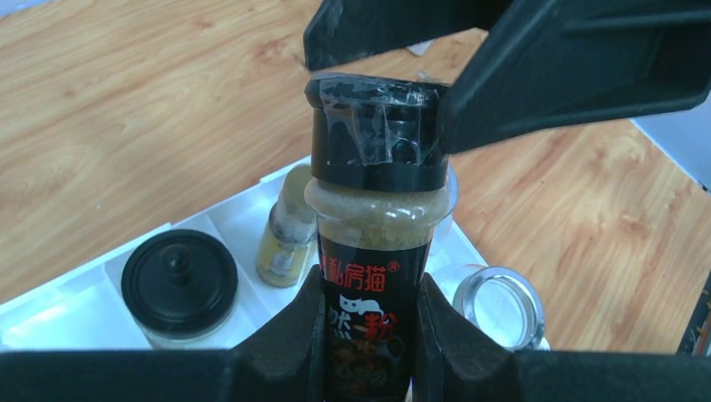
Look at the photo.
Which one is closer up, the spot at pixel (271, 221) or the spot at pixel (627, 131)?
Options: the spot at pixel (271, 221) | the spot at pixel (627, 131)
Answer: the spot at pixel (271, 221)
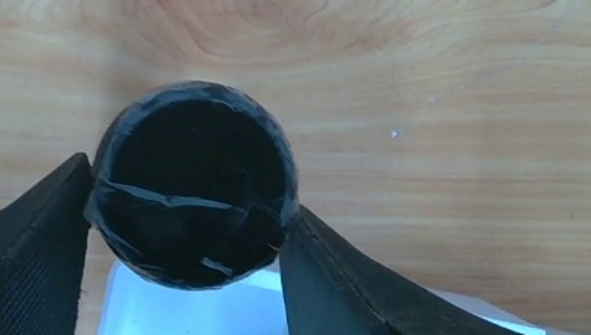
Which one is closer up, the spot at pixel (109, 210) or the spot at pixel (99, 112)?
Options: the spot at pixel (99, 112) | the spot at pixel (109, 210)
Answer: the spot at pixel (109, 210)
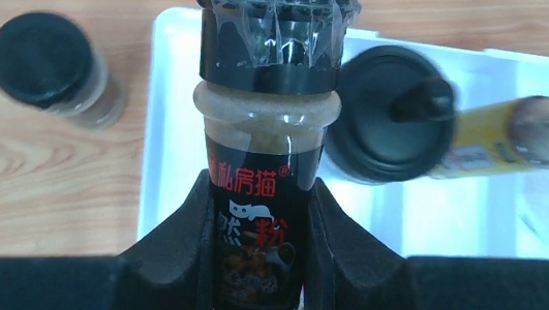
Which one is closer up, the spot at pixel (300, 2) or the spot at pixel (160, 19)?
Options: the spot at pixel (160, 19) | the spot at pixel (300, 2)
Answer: the spot at pixel (300, 2)
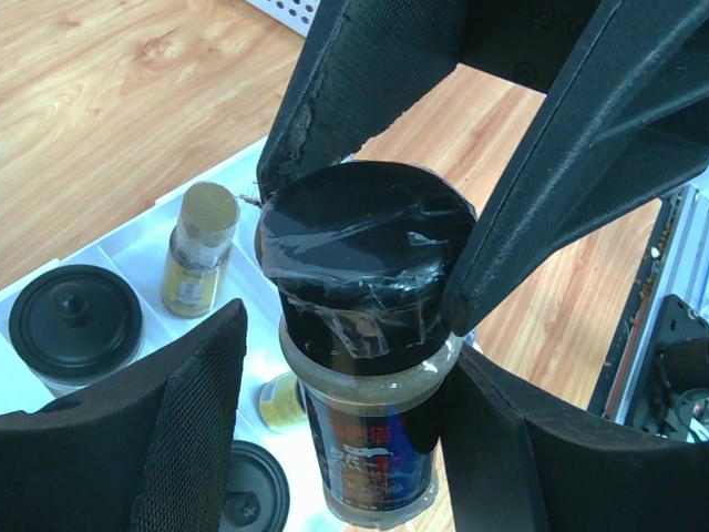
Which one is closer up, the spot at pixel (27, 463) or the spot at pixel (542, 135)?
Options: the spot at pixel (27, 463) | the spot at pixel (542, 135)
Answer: the spot at pixel (27, 463)
